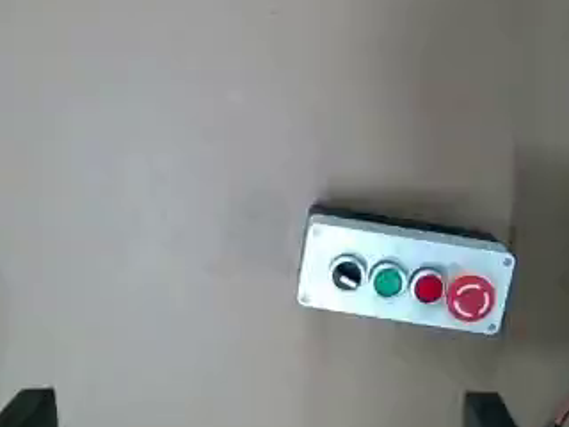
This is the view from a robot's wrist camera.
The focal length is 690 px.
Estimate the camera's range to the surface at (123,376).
Roughly 26.2 inches

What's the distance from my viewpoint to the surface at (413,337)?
Roughly 25.5 inches

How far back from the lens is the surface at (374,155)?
Roughly 23.9 inches

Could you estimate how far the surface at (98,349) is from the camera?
Roughly 25.9 inches

